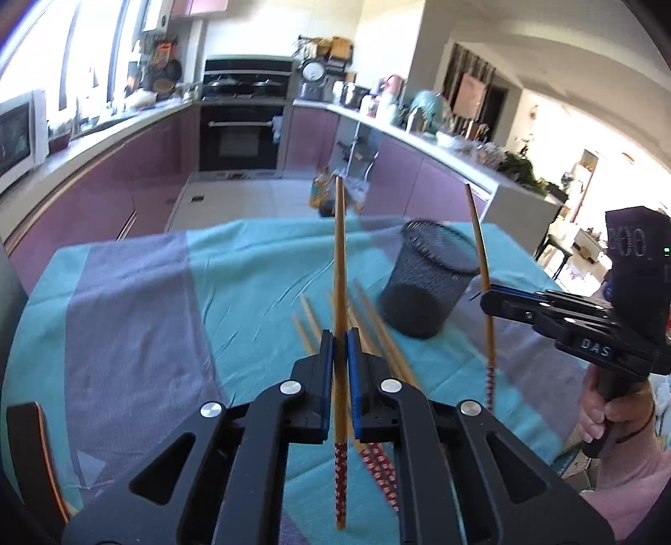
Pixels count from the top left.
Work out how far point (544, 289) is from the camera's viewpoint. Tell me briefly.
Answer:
It's about 0.35 meters away.
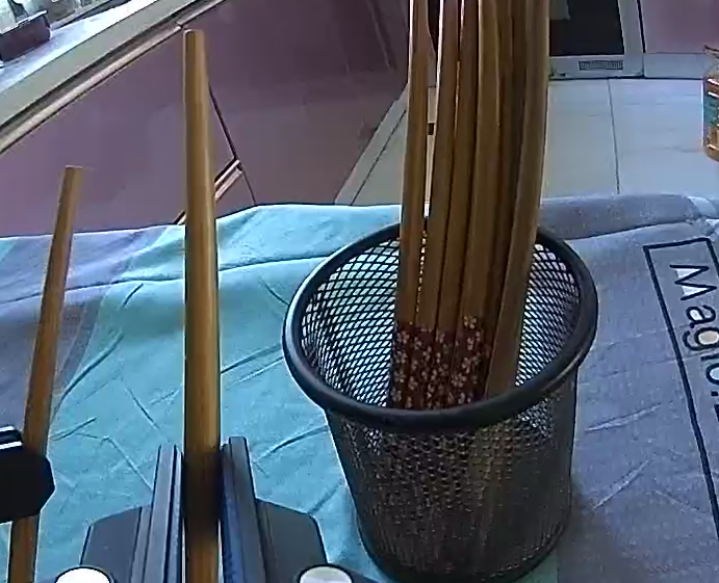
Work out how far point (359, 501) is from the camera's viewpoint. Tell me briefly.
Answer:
It's about 0.19 meters away.
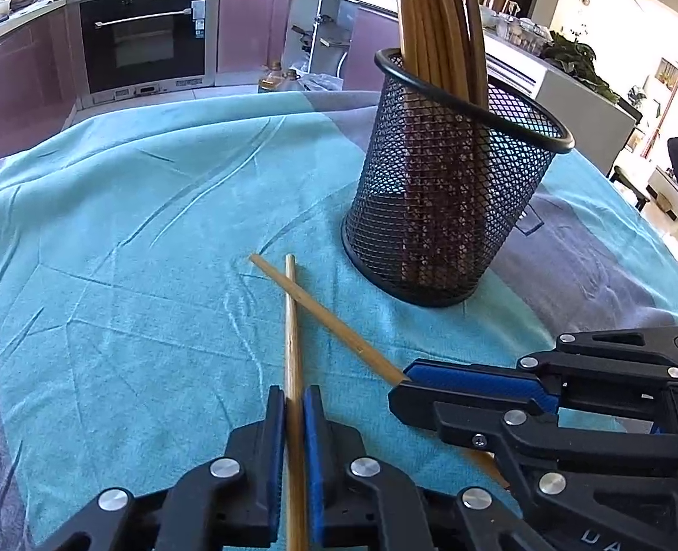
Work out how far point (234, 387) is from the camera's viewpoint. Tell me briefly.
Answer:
It's about 0.11 meters away.
